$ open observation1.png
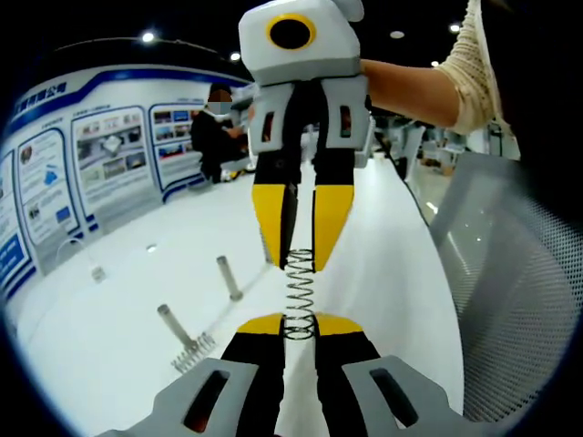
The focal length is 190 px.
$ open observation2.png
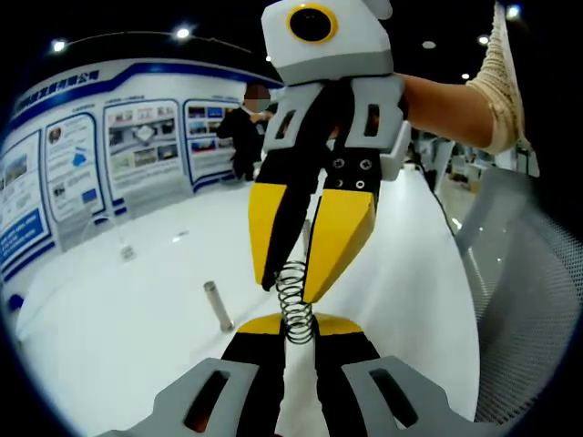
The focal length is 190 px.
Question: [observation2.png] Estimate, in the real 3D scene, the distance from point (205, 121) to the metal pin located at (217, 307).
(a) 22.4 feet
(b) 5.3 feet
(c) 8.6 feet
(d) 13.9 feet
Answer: c

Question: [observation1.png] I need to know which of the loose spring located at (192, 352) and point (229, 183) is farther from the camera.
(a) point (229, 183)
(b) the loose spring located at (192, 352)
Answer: a

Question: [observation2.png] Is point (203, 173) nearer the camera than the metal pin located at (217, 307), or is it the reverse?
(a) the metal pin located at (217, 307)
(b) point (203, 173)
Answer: a

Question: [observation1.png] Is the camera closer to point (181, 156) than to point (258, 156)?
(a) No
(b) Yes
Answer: a

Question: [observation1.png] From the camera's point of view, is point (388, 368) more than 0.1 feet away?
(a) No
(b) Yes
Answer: b

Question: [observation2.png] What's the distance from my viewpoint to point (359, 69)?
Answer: 0.3 feet

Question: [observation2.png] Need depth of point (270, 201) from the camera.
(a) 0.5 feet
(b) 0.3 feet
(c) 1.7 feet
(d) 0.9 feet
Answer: b

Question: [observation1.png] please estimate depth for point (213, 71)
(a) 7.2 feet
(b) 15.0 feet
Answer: a

